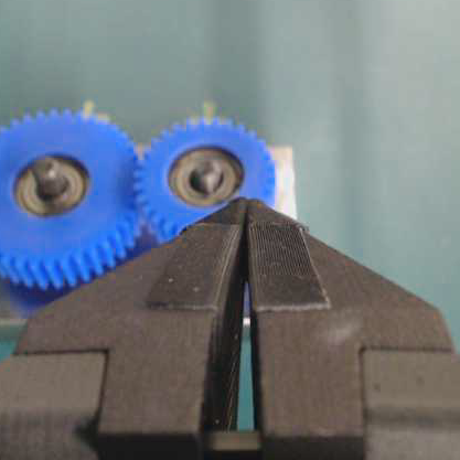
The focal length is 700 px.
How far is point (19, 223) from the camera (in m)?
0.31
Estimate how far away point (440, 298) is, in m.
0.37
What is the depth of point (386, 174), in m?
0.41
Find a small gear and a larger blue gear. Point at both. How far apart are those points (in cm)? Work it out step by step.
Small gear: pixel (204, 162), depth ≈ 31.6 cm
Larger blue gear: pixel (70, 247), depth ≈ 30.3 cm
Gap across the image ≈ 6.8 cm
Depth gap = 31.6 - 30.3 = 1.3 cm
Total distance = √(gap across the image² + depth gap²) = √(6.8² + 1.3²) = 6.9 cm
